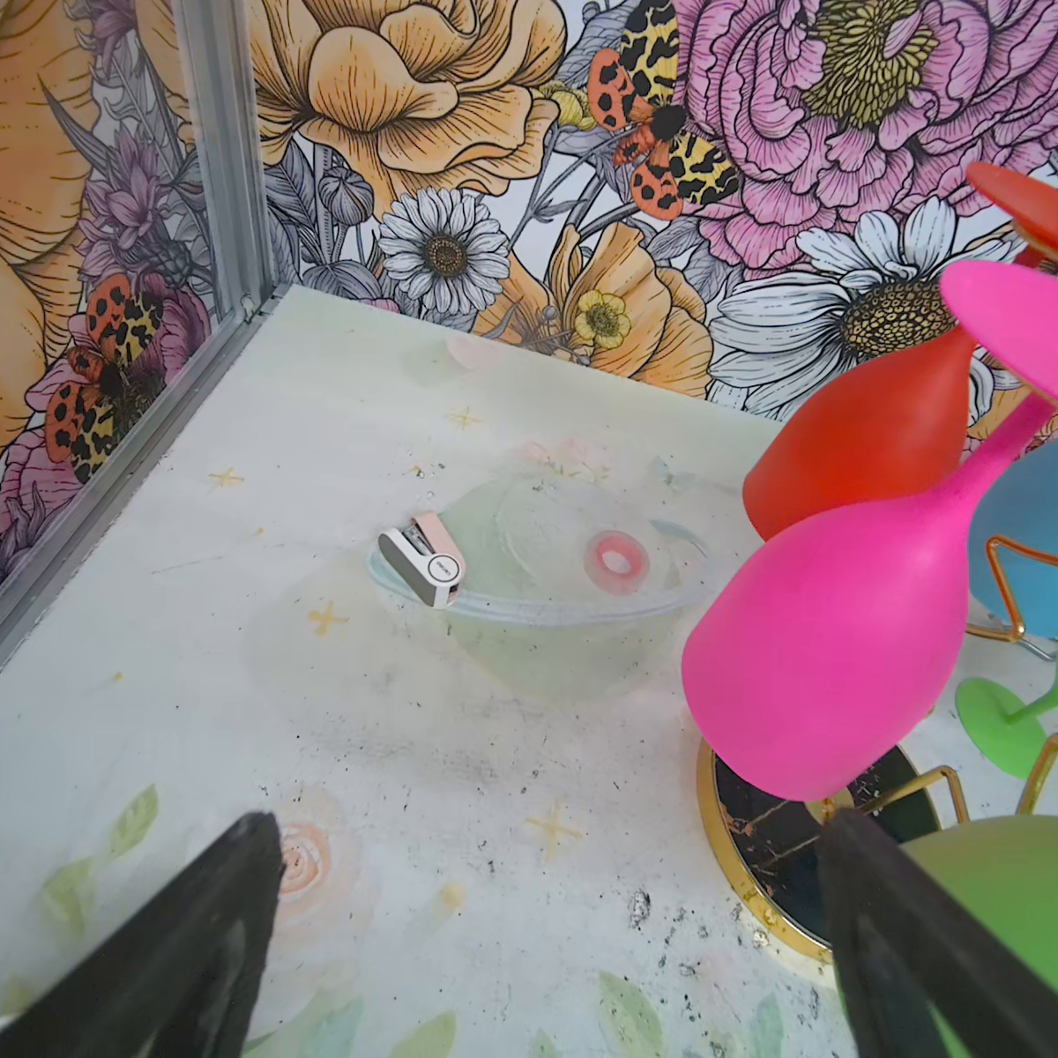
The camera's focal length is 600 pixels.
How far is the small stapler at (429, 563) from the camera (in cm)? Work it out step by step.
True size ≈ 6.1 cm
Edge pixels: (404, 526), (453, 600)
Size in pixels = sqrt((453 - 404)^2 + (600 - 526)^2) = 89 px
Depth = focal length * true size / size in pixels = 600 * 6.1 / 89 = 41.1 cm
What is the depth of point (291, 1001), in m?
0.27
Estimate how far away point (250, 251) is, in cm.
58.1
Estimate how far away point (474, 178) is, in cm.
53.8
